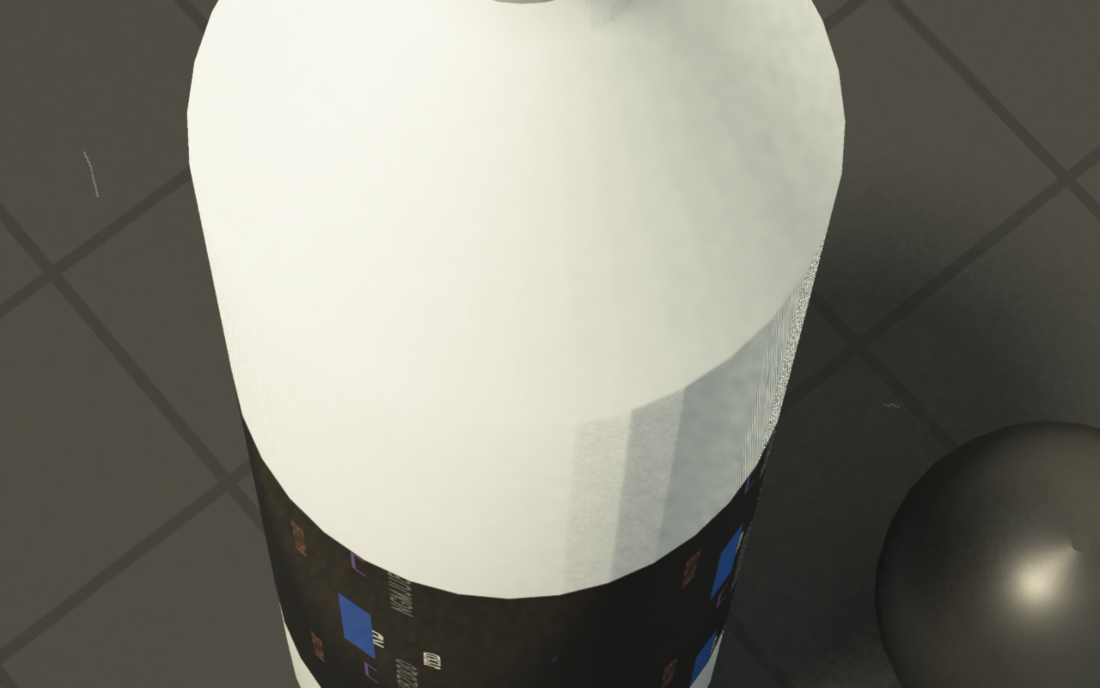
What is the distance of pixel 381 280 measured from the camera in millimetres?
402

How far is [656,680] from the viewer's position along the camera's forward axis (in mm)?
565

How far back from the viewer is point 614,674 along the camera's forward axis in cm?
54.2

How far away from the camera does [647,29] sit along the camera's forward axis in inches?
15.01

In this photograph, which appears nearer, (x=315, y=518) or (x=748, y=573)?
(x=315, y=518)

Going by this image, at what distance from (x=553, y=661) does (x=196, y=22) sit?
22.2 centimetres

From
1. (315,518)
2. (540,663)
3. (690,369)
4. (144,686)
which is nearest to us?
(690,369)

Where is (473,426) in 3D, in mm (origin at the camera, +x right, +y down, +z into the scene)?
(-10, 11, 415)

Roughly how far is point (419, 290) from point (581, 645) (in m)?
0.13

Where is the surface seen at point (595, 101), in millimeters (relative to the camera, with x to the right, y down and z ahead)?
(5, -29, 382)

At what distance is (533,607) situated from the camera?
0.49 metres

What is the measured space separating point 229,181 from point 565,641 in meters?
0.13

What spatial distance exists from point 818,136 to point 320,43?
70 mm

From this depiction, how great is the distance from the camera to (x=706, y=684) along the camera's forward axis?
0.63 m

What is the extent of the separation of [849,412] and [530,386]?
0.26 metres

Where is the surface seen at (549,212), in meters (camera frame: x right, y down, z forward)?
(0.000, -0.016, 0.391)

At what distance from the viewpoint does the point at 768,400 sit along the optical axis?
464mm

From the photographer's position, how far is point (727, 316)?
414 millimetres

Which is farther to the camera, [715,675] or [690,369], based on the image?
[715,675]

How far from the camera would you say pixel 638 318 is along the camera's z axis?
40.6 centimetres

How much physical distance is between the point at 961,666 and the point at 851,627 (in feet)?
0.19

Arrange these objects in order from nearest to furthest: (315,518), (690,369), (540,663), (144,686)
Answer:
(690,369) → (315,518) → (540,663) → (144,686)
